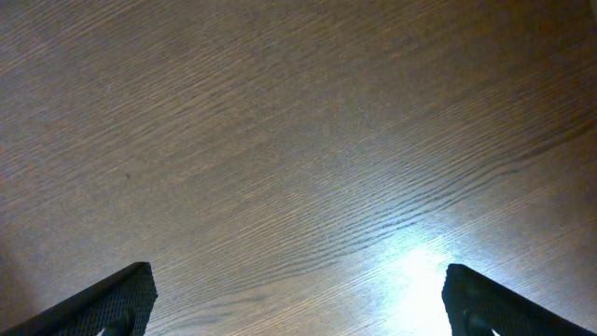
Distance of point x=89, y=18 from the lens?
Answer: Close to 23.8 centimeters.
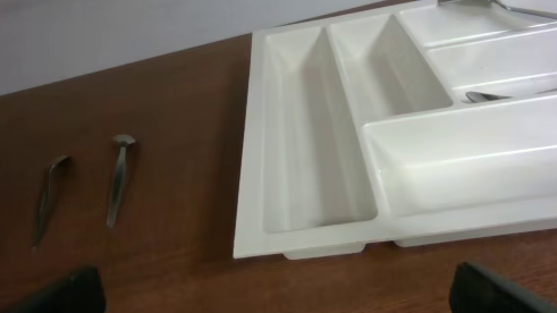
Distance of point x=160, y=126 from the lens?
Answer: Close to 43.1 centimeters.
